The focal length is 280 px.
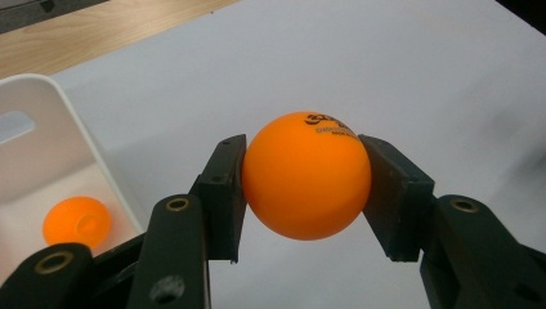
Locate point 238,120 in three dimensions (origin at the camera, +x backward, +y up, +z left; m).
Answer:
(-0.285, 0.035, 0.035)

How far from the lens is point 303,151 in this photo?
8.2 centimetres

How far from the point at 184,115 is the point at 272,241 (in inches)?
5.90

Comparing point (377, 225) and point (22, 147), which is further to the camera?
point (22, 147)

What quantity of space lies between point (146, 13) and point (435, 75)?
378 millimetres

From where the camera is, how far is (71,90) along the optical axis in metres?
0.279

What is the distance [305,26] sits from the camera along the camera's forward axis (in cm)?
35.5

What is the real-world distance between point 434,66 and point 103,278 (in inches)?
15.98

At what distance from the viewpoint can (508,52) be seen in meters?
0.383

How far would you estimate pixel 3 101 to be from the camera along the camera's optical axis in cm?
16.9

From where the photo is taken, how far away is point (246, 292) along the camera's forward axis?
0.219 m

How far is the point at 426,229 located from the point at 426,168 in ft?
0.807

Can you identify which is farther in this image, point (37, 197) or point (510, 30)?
point (510, 30)

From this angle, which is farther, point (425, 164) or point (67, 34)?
point (67, 34)

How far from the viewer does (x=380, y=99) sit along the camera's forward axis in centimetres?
32.0

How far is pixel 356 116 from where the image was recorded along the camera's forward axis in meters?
0.306

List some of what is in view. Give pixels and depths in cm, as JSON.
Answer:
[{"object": "white bin", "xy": [62, 129], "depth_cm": 20.4}, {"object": "orange ball", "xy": [305, 175], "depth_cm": 7.9}]

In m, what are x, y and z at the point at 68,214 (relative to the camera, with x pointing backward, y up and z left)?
(-0.198, -0.043, 0.146)
